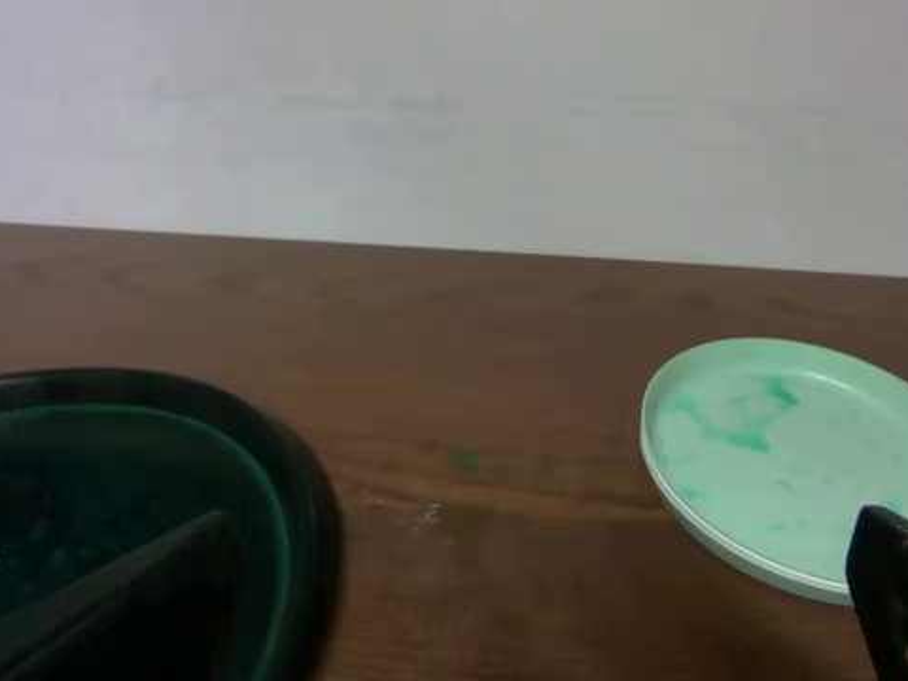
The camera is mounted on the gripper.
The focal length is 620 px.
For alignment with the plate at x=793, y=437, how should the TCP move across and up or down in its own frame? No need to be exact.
6 inches right and 5 inches down
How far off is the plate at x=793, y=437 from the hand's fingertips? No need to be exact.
12 inches
